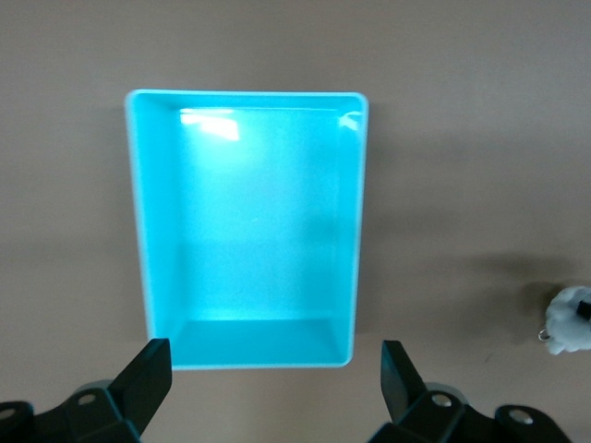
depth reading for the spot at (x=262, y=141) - 47 centimeters.
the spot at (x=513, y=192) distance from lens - 51 centimeters.
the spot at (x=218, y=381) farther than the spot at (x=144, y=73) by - 12 centimeters.
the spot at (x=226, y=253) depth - 50 centimeters.
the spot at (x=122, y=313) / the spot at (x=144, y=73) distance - 33 centimeters.
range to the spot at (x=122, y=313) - 52 centimeters.
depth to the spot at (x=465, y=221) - 51 centimeters.
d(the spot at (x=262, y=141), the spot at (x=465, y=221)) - 31 centimeters.
